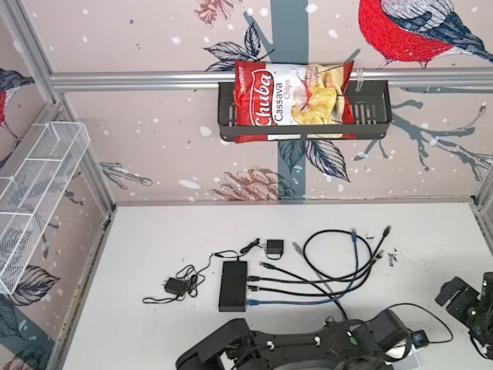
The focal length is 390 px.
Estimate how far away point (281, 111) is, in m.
0.909
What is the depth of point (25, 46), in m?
0.877
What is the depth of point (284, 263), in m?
1.097
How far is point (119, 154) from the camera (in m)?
1.156
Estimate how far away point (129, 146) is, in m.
1.140
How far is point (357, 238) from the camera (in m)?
1.146
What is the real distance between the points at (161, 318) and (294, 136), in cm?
56.0
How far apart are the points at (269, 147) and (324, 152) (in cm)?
16.5
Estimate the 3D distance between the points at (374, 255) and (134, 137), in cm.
75.5
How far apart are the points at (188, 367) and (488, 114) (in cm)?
102.0
